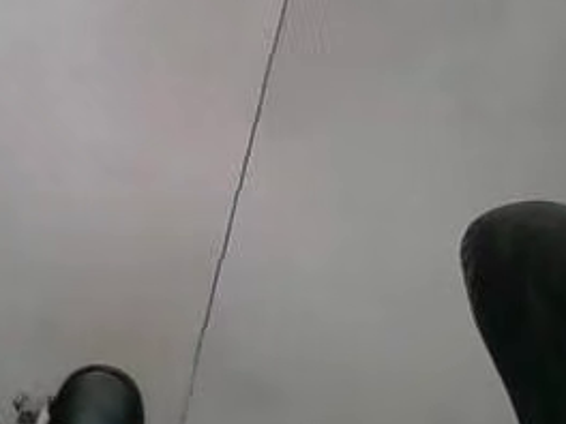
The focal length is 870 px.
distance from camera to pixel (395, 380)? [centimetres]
67.1 centimetres
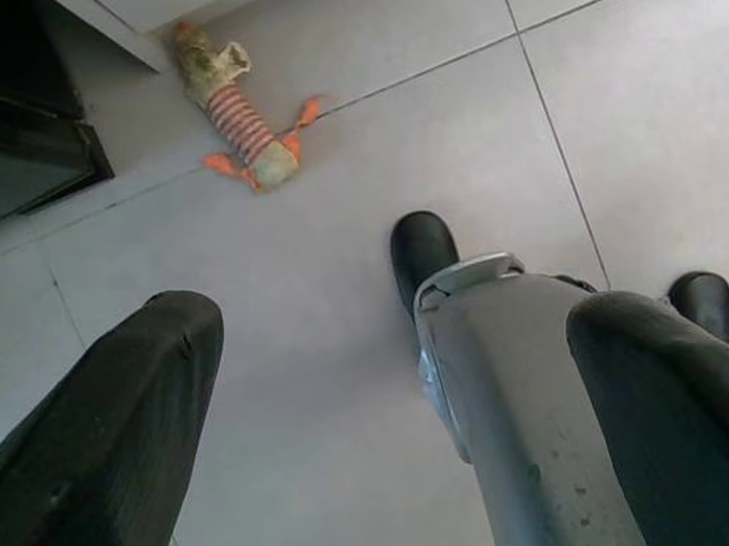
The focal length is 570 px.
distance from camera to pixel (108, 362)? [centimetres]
7.1 centimetres
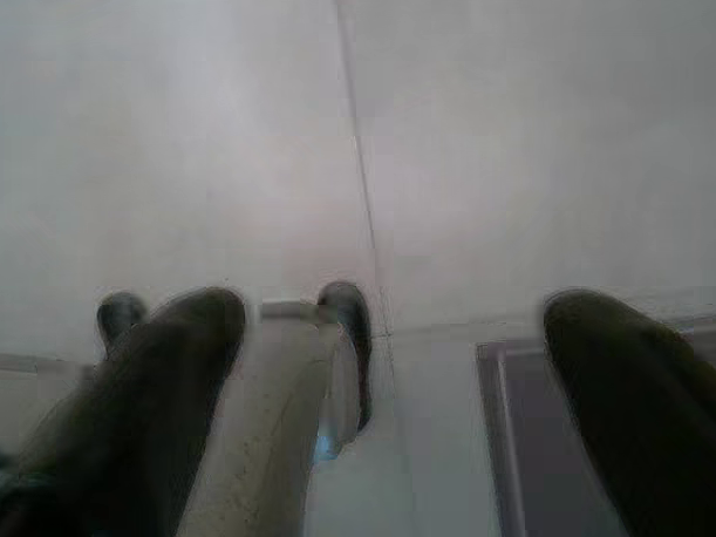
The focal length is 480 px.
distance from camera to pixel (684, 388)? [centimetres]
6.7 centimetres
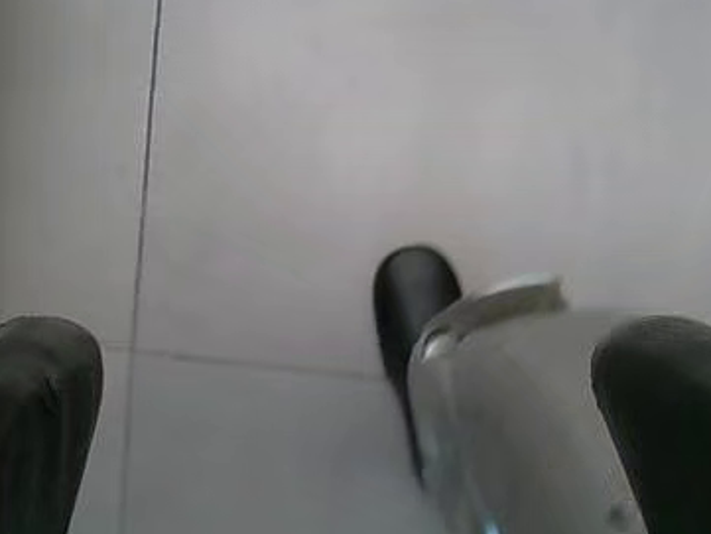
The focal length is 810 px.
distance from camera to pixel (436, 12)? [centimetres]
61.2 centimetres
